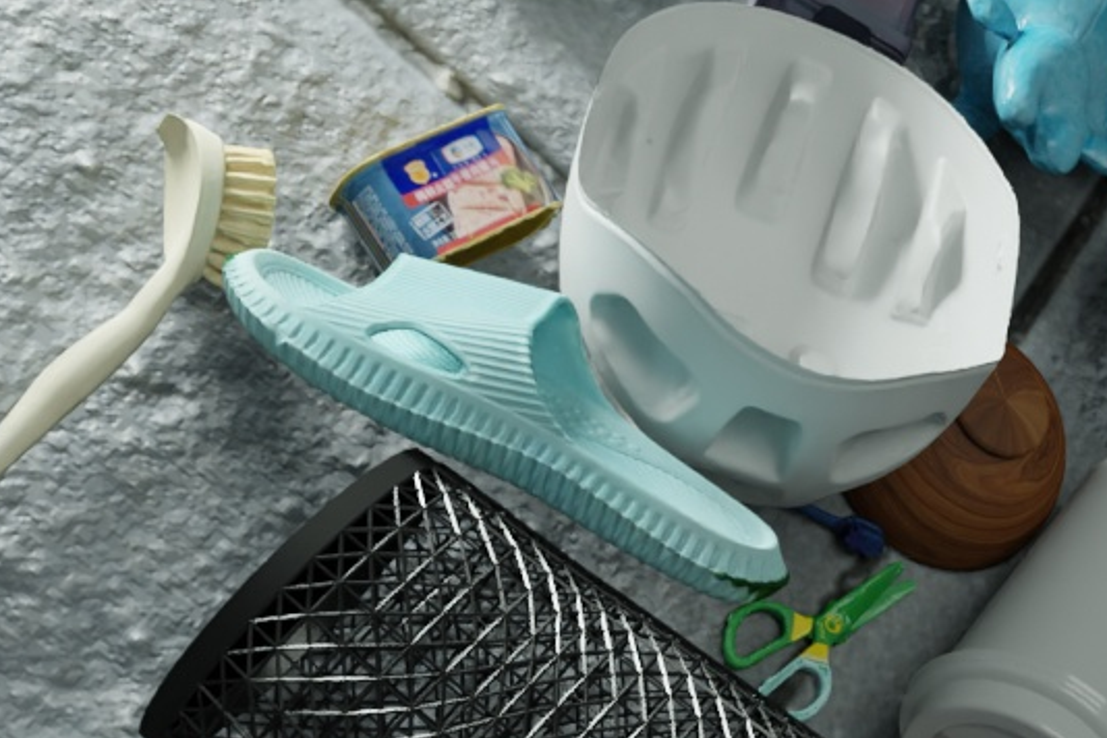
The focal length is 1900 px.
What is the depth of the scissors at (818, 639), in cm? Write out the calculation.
Edges: (902, 560), (787, 713)
Physical size parallel to the image plane ≈ 10.0 cm
Size in pixels = sqrt((902 - 787)^2 + (713 - 560)^2) = 191 px
Distance from the camera = focal length * physical size / size in pixels = 1900 * 10.0 / 191 = 99.5 cm
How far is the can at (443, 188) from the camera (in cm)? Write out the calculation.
Edges: (359, 238), (538, 159)
Physical size parallel to the image plane ≈ 9.6 cm
Size in pixels = sqrt((538 - 359)^2 + (238 - 159)^2) = 196 px
Distance from the camera = focal length * physical size / size in pixels = 1900 * 9.6 / 196 = 93.1 cm
